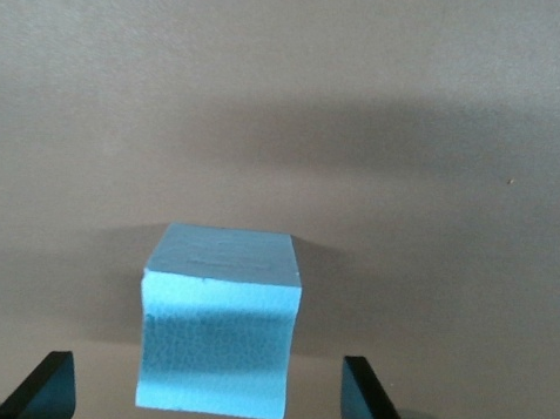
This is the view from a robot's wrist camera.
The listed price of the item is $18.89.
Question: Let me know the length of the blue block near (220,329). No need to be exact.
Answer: 0.08 m

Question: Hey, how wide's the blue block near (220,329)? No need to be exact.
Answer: 0.05 m

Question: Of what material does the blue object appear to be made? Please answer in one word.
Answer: Foam

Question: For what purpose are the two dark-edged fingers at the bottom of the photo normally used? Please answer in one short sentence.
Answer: They are normally used to grasp and hold objects.

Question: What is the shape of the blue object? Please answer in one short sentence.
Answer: The blue object is roughly shaped like a rectangular block.

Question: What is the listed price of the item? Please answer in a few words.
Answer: The price is $18.89.

